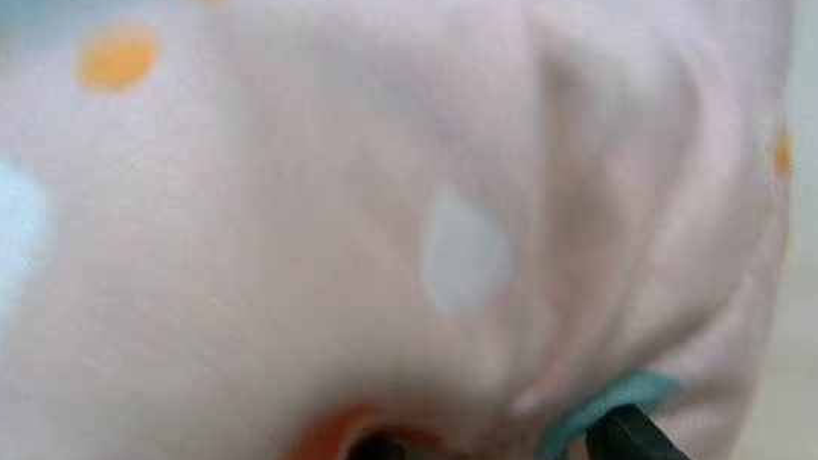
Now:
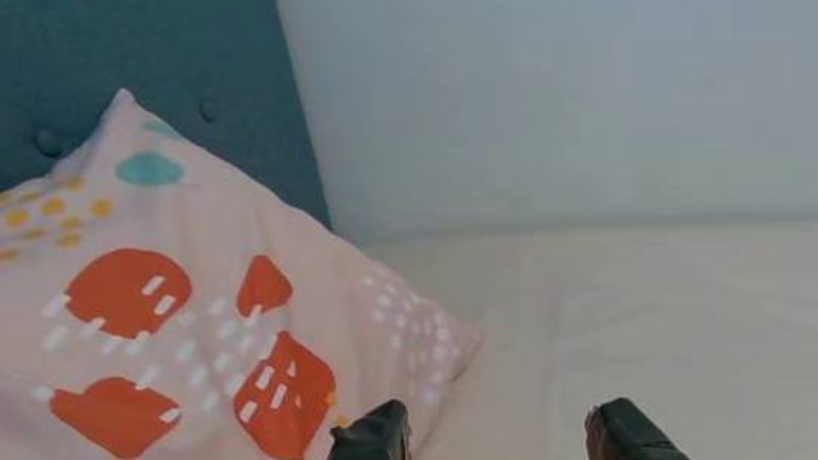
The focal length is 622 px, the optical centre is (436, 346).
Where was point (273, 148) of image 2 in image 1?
out of view
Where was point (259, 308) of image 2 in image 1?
out of view
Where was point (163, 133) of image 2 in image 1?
out of view
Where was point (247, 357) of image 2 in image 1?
out of view
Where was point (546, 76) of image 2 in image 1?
out of view
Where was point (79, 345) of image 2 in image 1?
out of view
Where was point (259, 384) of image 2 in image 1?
out of view
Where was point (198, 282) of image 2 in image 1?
out of view
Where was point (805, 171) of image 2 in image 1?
out of view
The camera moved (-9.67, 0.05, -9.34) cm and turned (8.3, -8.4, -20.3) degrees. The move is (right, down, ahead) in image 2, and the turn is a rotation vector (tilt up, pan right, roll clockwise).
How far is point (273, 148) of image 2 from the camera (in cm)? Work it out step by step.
In image 1: out of view, so can't triangulate
Depth ~ 82.5 cm
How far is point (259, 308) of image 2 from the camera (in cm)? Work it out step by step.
In image 1: out of view, so can't triangulate
Depth ~ 42.8 cm
